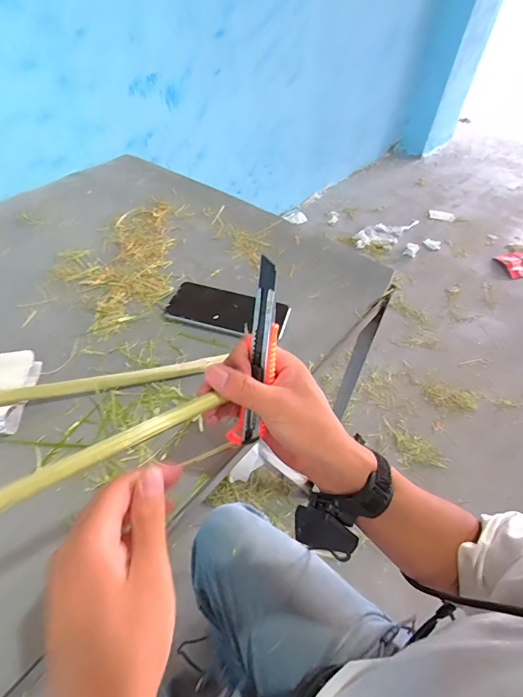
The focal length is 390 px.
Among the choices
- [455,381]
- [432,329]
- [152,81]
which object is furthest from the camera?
[432,329]

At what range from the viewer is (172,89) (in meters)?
1.324

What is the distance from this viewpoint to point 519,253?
7.201 ft

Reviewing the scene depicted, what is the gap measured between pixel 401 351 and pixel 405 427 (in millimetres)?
383

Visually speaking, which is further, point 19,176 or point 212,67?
point 212,67

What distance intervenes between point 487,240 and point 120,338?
2.525 meters

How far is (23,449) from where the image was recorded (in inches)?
15.26

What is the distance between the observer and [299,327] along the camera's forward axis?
517 mm

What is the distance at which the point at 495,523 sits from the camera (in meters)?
0.384

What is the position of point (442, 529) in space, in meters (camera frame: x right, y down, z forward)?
(0.177, 0.176, 0.379)

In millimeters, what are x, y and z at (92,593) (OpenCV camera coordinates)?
(-88, 127, 201)

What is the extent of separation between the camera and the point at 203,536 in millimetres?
644

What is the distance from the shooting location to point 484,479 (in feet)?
4.148

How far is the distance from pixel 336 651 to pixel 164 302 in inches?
19.69

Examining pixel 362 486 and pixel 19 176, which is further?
pixel 19 176

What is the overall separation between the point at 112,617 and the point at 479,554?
0.332 m

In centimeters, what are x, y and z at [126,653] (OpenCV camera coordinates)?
(-6.8, 15.4, 19.6)

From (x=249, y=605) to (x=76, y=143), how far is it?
1.268 m

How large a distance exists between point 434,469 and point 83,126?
153.7cm

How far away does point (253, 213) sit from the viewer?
2.294 feet

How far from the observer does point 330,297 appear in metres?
0.563

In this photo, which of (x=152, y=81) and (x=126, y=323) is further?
(x=152, y=81)

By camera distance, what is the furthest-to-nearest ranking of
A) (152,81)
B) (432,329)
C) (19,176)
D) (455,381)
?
(432,329) > (455,381) > (152,81) > (19,176)
